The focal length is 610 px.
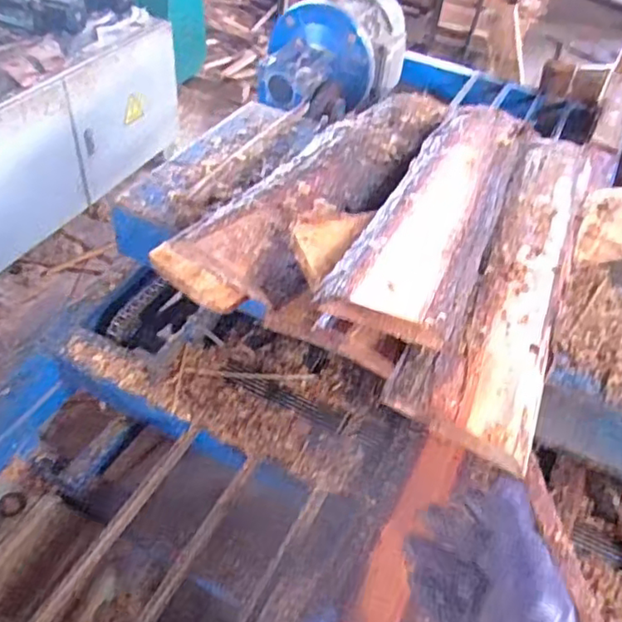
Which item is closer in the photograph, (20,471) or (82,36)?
(20,471)

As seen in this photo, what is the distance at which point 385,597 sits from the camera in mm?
503

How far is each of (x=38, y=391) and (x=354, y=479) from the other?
38.2 centimetres

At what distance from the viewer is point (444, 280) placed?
1.619 ft

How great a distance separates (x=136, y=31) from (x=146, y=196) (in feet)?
5.465

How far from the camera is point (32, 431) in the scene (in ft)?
2.384

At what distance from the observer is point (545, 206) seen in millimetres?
643

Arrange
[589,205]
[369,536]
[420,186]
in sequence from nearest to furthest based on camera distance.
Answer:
1. [369,536]
2. [420,186]
3. [589,205]

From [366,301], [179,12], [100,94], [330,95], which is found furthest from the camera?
[179,12]

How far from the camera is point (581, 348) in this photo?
1.877 ft

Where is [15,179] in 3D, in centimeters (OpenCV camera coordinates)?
(-83.1, -36.9, 170.9)

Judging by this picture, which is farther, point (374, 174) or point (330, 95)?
point (330, 95)

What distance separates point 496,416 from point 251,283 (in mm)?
243

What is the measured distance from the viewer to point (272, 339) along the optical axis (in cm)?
73.2

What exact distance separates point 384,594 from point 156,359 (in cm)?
34.4

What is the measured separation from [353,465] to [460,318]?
22.3cm

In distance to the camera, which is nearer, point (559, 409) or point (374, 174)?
point (559, 409)

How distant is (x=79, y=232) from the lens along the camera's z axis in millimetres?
2126

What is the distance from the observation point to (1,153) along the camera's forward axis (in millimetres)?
1638

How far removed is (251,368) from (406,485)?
0.728 ft

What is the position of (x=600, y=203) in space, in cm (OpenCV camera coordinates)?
(34.1, -12.6, 71.2)

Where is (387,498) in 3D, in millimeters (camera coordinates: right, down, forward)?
(72, 177, 571)

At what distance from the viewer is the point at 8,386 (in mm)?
658
